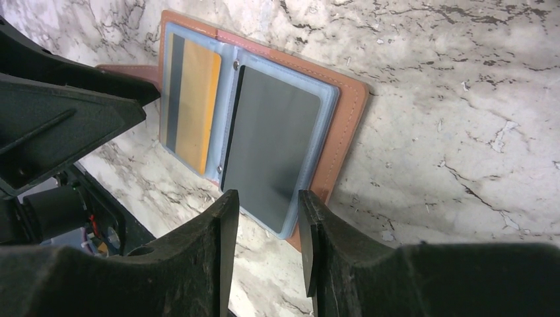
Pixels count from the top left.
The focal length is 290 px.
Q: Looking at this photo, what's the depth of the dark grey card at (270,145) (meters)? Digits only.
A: 0.159
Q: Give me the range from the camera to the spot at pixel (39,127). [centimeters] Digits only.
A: 15.6
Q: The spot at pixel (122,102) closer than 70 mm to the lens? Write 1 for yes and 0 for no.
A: 0
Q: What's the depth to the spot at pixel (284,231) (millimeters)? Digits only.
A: 168
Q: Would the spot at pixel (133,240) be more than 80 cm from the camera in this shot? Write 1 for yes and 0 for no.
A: 0
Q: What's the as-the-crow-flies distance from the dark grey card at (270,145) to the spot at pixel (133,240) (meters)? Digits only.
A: 0.282
